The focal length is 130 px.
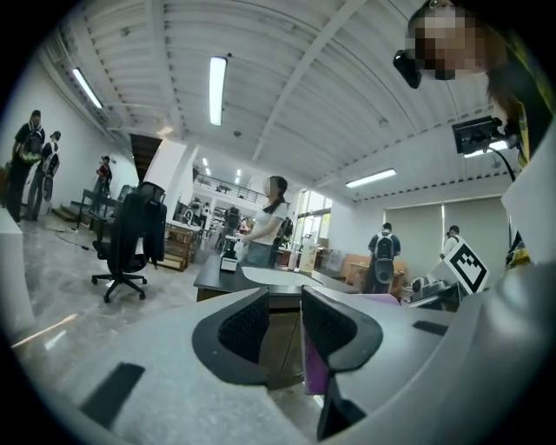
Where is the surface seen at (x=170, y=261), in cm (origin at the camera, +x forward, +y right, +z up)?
(184.0, -195.4, -66.5)

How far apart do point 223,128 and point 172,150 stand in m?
1.588

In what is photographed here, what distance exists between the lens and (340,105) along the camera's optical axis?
1.396 metres

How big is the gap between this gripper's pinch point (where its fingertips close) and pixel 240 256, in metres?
0.674

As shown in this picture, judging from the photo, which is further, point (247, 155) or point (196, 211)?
point (196, 211)

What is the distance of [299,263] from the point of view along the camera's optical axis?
0.972m

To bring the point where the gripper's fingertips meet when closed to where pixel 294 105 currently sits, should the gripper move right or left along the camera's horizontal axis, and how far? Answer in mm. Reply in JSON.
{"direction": "right", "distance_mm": 171}

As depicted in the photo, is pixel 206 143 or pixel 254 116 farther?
pixel 206 143

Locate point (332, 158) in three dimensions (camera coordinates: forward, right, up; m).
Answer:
(2.626, 1.082, 1.418)

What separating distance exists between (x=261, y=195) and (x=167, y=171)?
10.123 ft

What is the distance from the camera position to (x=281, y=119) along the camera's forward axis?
1.903 metres

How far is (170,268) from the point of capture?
1799mm

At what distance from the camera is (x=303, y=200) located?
5247 millimetres

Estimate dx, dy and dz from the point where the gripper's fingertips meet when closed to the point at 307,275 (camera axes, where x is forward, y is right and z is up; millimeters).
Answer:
(727, 153, -294)

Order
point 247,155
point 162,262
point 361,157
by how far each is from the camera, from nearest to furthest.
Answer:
point 162,262
point 361,157
point 247,155

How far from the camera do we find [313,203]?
533.5 cm

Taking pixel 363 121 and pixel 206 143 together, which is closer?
pixel 363 121

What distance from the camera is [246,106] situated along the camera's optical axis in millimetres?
1713

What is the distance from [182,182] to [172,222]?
102.3cm

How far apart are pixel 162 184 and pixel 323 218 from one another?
5273 mm

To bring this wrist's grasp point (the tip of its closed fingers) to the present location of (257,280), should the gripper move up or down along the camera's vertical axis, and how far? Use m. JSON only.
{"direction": "down", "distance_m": 0.189}

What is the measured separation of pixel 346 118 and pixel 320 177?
6.508 feet

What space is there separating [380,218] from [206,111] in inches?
203.26

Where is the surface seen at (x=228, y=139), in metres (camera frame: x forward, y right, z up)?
(2.620, -1.269, 1.938)

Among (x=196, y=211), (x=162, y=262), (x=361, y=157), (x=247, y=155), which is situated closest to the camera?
(x=162, y=262)

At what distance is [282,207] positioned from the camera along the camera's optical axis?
3.969ft

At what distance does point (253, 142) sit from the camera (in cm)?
262.3
